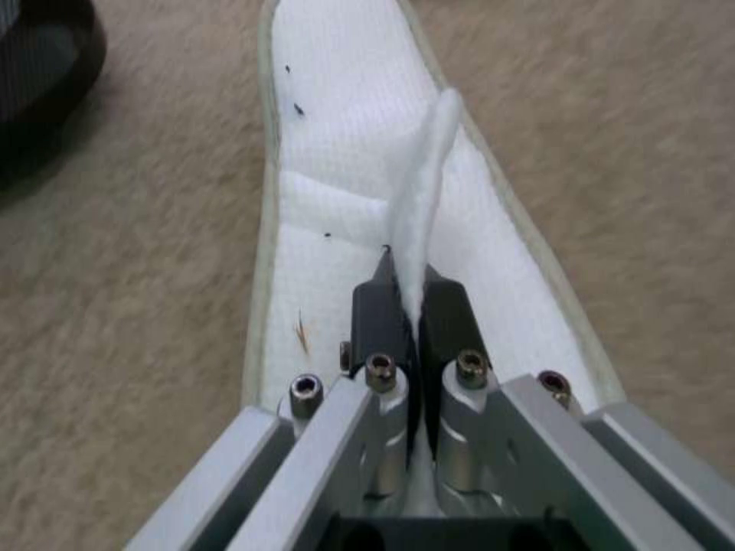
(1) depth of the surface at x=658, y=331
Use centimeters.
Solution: 14.3cm
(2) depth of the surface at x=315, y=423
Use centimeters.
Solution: 7.5cm
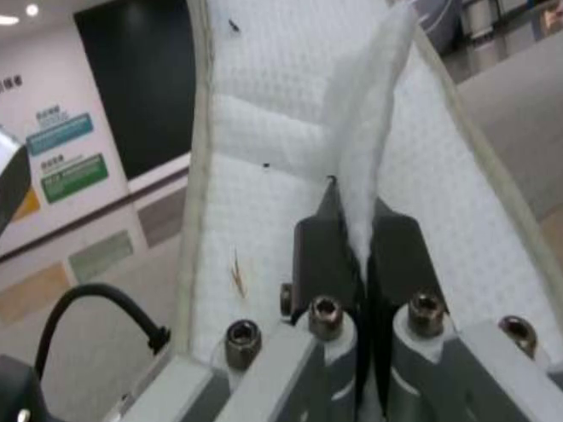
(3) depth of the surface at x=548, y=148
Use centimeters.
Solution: 121.5cm
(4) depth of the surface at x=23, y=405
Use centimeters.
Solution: 12.7cm
